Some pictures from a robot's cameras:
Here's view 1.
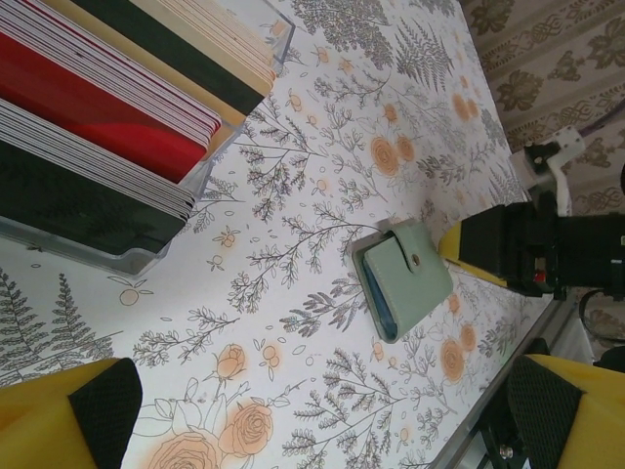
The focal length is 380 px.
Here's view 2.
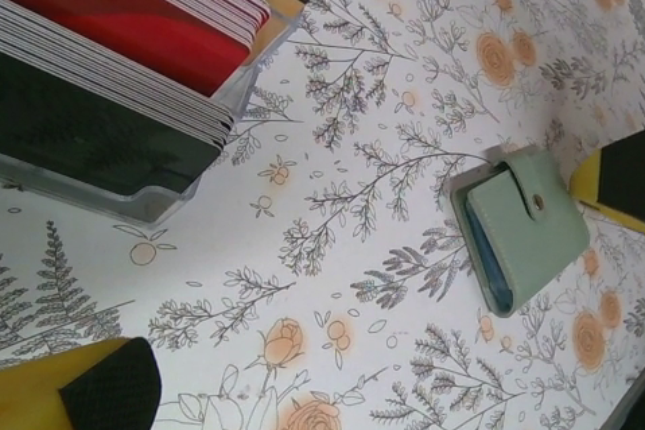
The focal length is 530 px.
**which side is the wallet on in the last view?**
right

